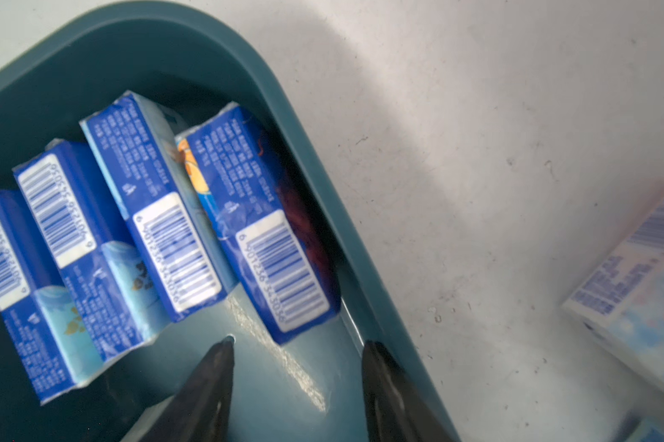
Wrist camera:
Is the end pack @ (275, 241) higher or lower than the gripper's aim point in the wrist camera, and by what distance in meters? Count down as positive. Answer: -0.034
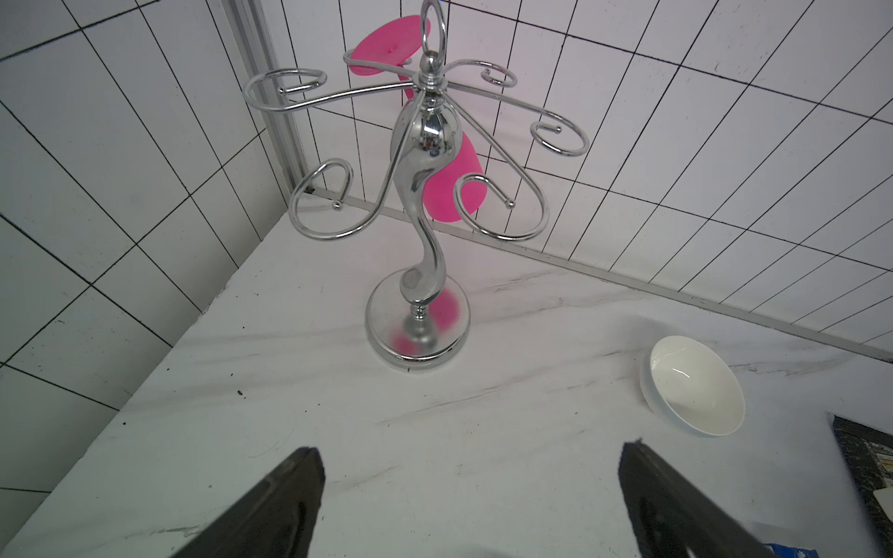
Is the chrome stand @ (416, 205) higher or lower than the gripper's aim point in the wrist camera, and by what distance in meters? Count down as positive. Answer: -0.016
